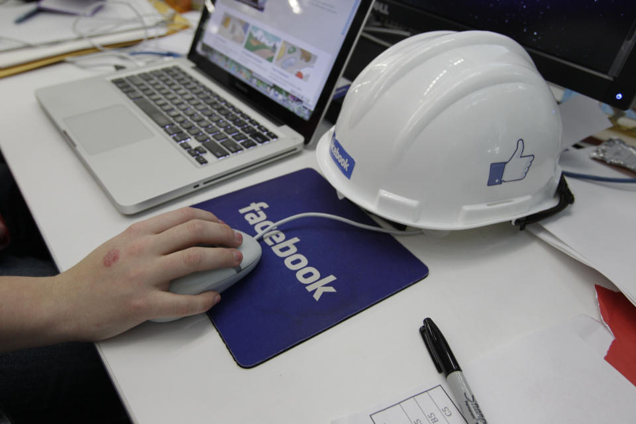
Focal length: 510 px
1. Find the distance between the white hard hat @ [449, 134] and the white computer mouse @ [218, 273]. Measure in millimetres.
~249 millimetres
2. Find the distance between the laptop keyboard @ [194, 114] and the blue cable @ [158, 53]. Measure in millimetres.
~292 millimetres
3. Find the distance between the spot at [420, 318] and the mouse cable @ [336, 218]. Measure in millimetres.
~138 millimetres
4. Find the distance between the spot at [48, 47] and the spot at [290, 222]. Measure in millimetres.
~612 millimetres
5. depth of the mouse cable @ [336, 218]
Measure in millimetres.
It's roughly 542 millimetres from the lens.
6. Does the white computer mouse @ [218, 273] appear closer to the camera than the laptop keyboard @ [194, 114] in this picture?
Yes
